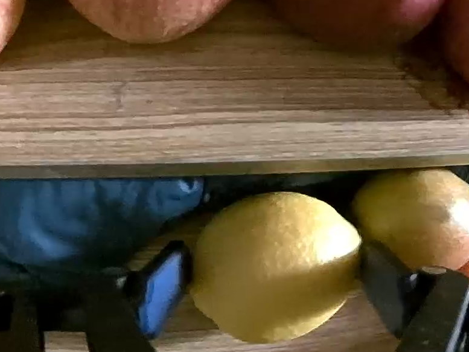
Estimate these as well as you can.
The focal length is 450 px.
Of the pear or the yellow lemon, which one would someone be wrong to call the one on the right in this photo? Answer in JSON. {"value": "the yellow lemon"}
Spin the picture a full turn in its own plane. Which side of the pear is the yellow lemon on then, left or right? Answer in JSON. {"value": "left"}
